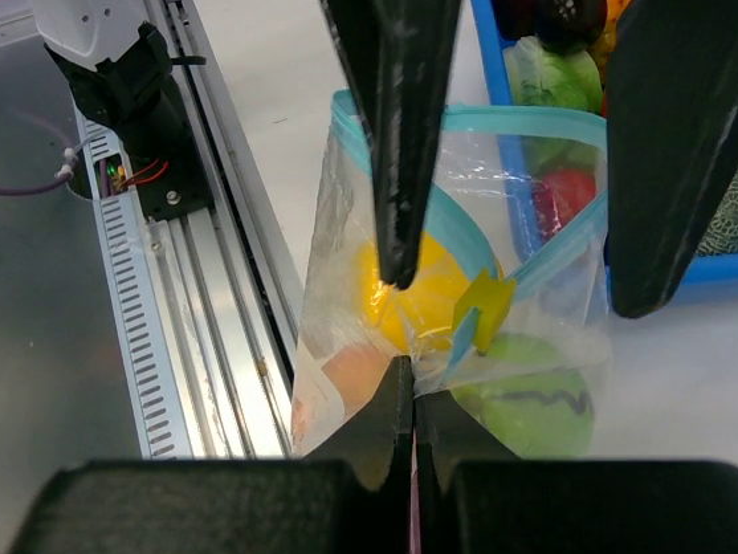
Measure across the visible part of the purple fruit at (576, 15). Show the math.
Actual size ~ 6.1 cm
Endpoints: (534, 15), (606, 15)
Apparent size = 606 - 534 = 72 px
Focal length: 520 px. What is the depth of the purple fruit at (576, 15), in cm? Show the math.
Distance from the camera = focal length * actual size / apparent size = 520 * 6.1 / 72 = 44.1 cm
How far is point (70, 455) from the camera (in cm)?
43.3
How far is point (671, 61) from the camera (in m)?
0.093
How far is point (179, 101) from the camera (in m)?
0.574
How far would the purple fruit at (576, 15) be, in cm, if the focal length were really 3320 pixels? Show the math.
Distance from the camera = focal length * actual size / apparent size = 3320 * 6.1 / 72 = 281.3 cm
